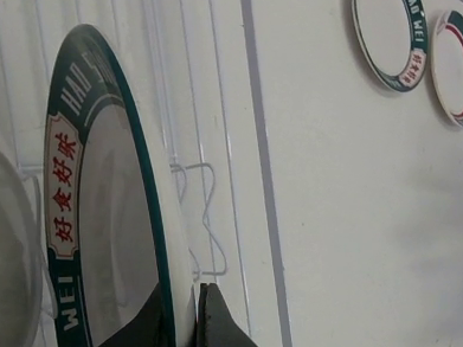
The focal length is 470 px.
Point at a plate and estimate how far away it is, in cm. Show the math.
Pixel: (456, 60)
Endpoints: (458, 12), (458, 124)
Apparent size = 124 - 12 = 112 px
Physical size ~ 20.2 cm
Distance = focal length * physical size / apparent size = 470 * 20.2 / 112 = 84.8 cm
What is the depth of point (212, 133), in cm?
45.0
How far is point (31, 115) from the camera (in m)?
0.34
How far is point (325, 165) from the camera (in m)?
0.56
